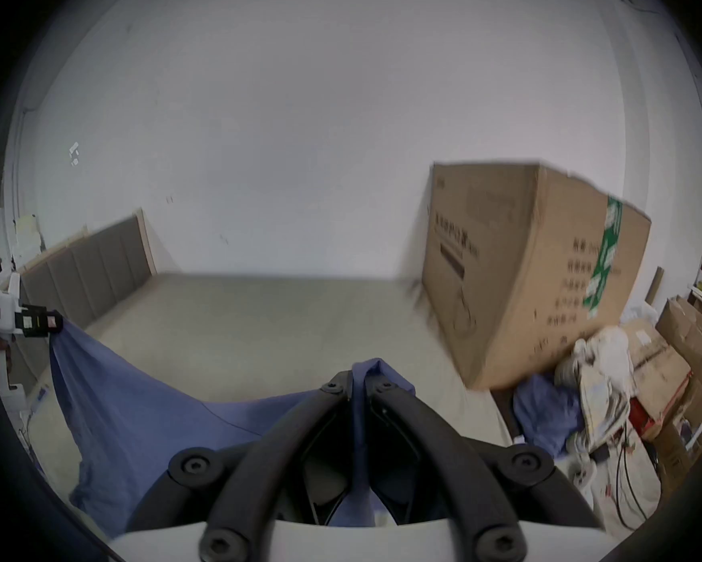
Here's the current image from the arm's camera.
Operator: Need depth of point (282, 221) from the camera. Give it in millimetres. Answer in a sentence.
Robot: From the viewpoint of this photo, point (282, 221) is 927 millimeters away.
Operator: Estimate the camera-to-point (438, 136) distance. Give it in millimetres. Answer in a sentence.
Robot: From the viewpoint of this photo, point (438, 136) is 731 millimeters away.
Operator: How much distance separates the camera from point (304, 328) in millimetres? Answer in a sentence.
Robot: Point (304, 328) sits 684 millimeters from the camera.
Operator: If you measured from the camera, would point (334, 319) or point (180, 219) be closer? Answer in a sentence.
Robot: Point (334, 319) and point (180, 219) differ in depth, and the closer of them is point (334, 319).
